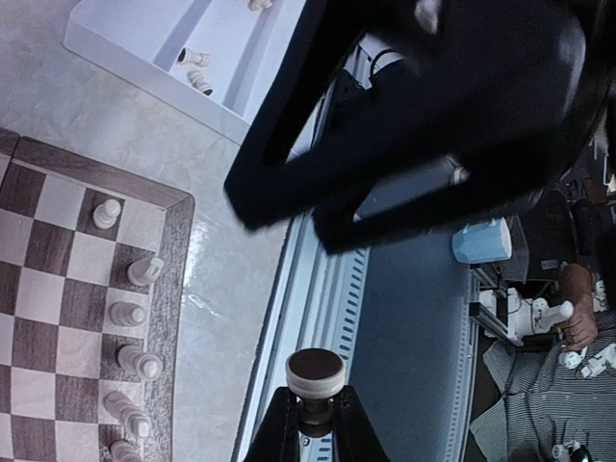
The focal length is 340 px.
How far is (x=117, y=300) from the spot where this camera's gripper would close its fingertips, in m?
0.164

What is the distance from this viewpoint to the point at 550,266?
1382mm

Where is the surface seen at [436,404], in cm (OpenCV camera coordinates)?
(21.9, 29.7, 50.5)

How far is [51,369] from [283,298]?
0.221 metres

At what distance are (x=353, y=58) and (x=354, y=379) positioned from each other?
19.80 inches

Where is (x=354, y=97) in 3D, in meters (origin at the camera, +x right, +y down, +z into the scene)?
(0.064, -0.188, 0.450)

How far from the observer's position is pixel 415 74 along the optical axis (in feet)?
0.207

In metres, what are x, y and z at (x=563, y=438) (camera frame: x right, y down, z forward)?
(0.693, 0.562, 0.620)

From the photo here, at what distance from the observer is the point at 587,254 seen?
1.263m

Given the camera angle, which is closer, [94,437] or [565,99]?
[565,99]

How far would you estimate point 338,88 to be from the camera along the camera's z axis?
464 millimetres

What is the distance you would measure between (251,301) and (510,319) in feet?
2.744

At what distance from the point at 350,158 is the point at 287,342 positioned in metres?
0.279

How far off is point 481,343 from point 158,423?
2.653 feet

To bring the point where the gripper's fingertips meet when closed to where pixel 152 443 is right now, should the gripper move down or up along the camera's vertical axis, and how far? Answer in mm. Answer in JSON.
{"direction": "down", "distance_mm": 96}

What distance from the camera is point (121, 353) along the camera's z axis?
0.186 metres

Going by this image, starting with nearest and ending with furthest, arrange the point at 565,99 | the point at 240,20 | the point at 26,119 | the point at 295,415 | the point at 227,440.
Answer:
1. the point at 565,99
2. the point at 295,415
3. the point at 26,119
4. the point at 227,440
5. the point at 240,20

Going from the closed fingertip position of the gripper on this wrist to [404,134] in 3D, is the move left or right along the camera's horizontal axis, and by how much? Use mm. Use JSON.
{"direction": "right", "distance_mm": 18}

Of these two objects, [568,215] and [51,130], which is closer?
[51,130]

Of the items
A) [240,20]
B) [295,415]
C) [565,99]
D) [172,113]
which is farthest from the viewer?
[240,20]

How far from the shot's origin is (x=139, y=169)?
0.248 m

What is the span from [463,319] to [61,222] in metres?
0.692

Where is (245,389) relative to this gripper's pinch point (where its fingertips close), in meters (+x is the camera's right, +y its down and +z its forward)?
(-0.057, 0.090, 0.184)

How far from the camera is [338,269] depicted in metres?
0.391

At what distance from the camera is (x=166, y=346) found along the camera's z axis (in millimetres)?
215

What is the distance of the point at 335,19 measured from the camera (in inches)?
2.95

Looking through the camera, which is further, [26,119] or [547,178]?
[26,119]
